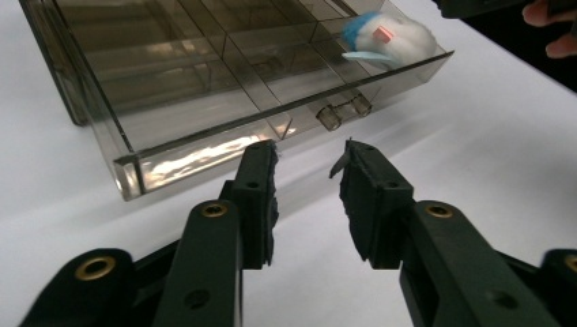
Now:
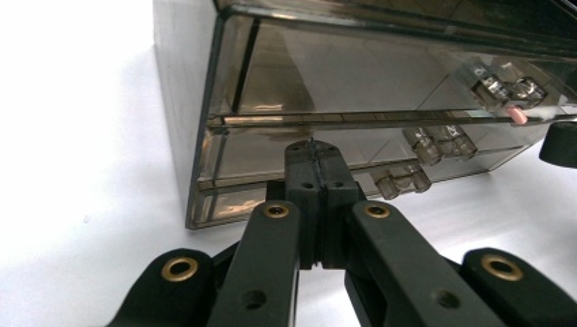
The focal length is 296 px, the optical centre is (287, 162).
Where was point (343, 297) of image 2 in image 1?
[216, 152]
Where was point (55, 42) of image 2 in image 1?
out of view
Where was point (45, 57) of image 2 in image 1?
out of view
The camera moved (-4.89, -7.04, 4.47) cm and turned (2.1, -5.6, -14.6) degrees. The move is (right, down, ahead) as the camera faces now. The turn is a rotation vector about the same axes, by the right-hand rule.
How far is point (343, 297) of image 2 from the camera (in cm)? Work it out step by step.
Match in image 1: (216, 152)
Lens distortion: small
Corrected for the turn = (216, 152) rotated by (-2.1, 5.6, 14.6) degrees = (249, 149)
Shift in y = 149 - 297 = -148 px
Pixels from centre = 149 - 162 = -13 px
Depth = (focal length * move down - pixels from centre * move ahead) / shift = (296 * (-7.04) - (-13) * 4.47) / (-148) = (-2083.84 - (-58.11)) / (-148) = -2025.73 / (-148) = 13.7 cm
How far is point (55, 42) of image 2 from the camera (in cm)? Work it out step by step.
Match in image 1: out of view, so can't triangulate
Depth ~ 16.9 cm
